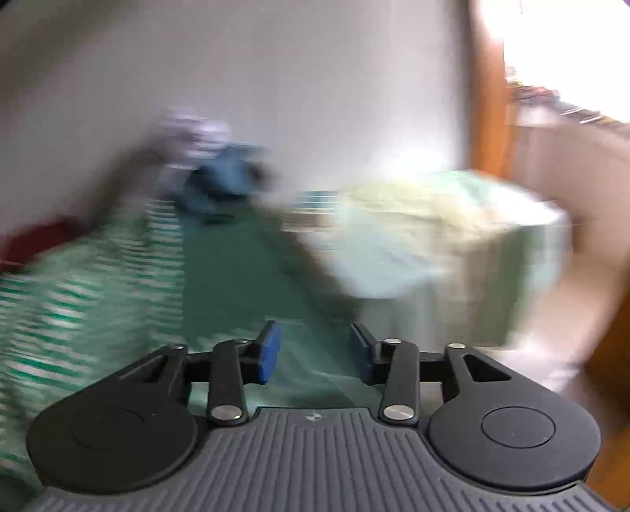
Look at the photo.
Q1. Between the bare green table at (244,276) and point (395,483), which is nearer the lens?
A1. Point (395,483)

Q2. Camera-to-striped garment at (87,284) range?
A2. Around 0.322m

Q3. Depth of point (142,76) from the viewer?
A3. Around 0.536m

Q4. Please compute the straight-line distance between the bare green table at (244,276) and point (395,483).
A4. Around 0.330m

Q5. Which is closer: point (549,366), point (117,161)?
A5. Point (117,161)

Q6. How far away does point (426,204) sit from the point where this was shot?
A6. Around 0.773m

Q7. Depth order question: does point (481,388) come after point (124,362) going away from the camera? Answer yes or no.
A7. No

